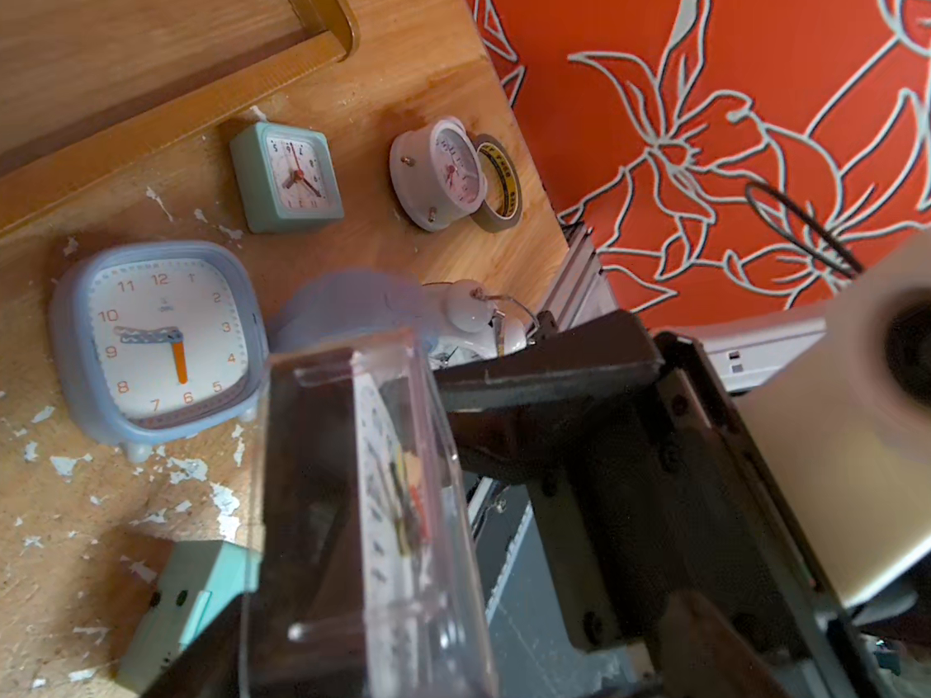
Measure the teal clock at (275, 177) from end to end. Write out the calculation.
Real size ≈ 6.6 cm
Endpoints: (239, 186), (331, 164)
Size in the image = √((331 - 239)² + (186 - 164)²) = 95 px
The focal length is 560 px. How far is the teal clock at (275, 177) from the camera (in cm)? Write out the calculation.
Depth = focal length · real size / size in the image = 560 · 6.6 / 95 = 38.9 cm
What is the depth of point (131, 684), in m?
0.253
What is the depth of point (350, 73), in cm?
47.2
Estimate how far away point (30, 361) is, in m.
0.254
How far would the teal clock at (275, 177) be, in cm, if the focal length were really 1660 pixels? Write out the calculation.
Depth = focal length · real size / size in the image = 1660 · 6.6 / 95 = 115.3 cm
